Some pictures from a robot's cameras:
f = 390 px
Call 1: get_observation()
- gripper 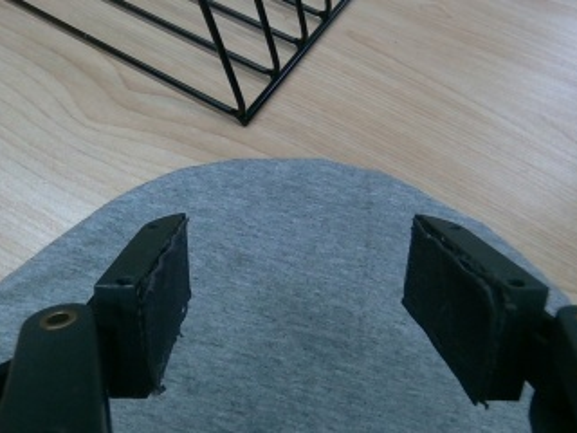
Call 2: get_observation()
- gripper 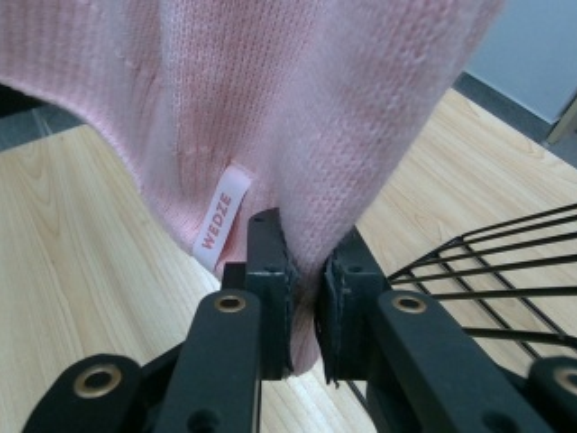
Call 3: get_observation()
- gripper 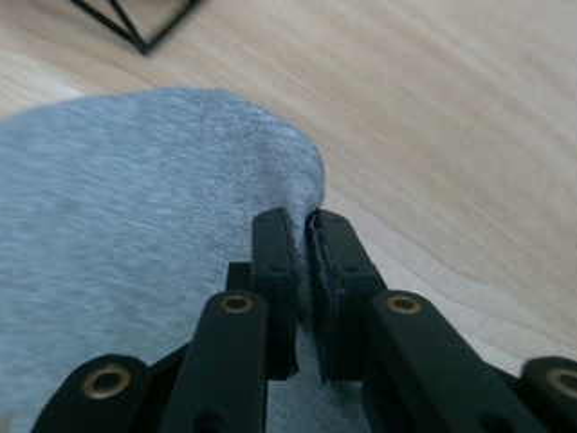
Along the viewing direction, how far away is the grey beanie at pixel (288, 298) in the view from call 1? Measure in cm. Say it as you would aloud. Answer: fourteen centimetres
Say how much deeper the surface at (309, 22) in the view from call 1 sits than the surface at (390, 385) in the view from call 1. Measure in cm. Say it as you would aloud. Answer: nine centimetres
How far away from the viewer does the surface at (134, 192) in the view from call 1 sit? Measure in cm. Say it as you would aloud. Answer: fifteen centimetres
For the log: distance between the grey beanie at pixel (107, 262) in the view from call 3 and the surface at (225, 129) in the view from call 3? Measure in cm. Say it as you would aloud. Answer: six centimetres
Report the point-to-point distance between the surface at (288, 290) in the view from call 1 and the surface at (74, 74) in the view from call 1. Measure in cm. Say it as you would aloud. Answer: fifteen centimetres
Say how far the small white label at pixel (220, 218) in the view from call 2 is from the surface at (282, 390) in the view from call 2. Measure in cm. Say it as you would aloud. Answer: eighteen centimetres
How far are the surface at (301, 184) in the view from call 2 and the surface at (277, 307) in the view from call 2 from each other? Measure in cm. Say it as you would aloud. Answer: three centimetres
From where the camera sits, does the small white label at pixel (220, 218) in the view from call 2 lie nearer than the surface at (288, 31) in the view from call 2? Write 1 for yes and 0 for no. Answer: 0
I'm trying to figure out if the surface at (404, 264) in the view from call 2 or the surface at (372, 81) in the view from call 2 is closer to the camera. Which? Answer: the surface at (372, 81) in the view from call 2
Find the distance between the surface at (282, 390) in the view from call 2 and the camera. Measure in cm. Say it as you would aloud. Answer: twenty-six centimetres
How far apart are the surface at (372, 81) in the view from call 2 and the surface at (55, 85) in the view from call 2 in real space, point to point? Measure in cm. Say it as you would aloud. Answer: eleven centimetres
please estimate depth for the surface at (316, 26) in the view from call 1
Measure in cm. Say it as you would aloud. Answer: twenty-three centimetres
